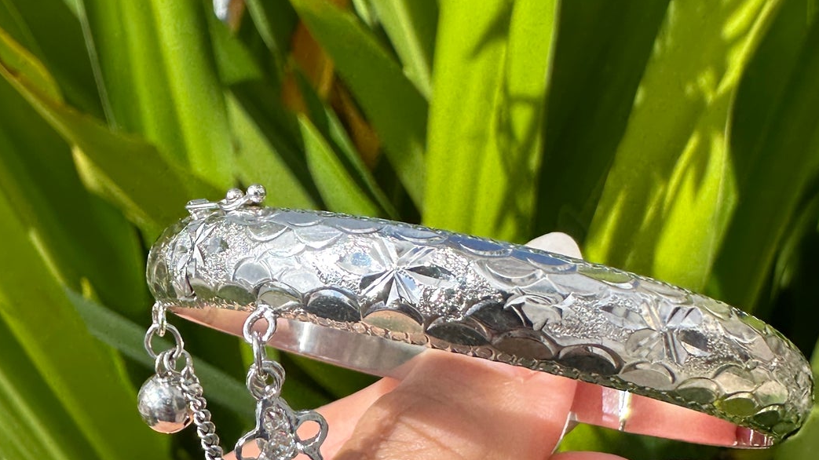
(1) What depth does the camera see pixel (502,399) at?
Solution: Approximately 13.9 centimeters
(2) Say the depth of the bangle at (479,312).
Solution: Approximately 12.6 centimeters
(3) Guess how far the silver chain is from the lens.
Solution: Approximately 12.6 centimeters
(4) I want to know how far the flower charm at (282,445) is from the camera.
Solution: Approximately 12.6 centimeters
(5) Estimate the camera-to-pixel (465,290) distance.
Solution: Approximately 12.6 centimeters
